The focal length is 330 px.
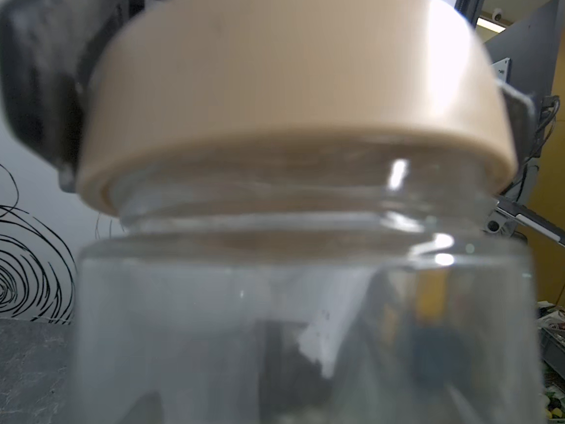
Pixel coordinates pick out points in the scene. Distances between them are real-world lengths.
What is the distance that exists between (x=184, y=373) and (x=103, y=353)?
0.052 ft

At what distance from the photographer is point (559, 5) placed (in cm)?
47.9

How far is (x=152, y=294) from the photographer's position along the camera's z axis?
0.052 meters

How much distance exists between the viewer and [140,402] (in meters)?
0.053

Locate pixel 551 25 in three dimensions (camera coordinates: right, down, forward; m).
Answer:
(0.424, -0.274, 0.495)

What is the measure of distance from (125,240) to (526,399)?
75mm

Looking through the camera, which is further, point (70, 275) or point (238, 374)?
point (70, 275)

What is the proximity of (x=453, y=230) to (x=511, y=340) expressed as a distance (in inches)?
0.85

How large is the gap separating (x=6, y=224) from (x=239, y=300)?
2.553 feet

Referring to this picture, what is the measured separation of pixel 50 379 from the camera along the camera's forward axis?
52.7 cm

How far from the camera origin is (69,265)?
67.6cm

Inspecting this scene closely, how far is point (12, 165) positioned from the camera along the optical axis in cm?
61.5

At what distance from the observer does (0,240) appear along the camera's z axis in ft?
2.118

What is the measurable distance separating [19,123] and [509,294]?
7.8cm

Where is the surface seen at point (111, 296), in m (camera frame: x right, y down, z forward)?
(-0.028, 0.013, 0.055)

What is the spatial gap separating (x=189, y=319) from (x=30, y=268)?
78.4 cm

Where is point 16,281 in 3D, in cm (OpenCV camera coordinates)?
(-52.1, 12.8, 67.0)

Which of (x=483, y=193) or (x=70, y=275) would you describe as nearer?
(x=483, y=193)

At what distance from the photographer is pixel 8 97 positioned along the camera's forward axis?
0.041 meters

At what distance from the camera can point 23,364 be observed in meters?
0.543
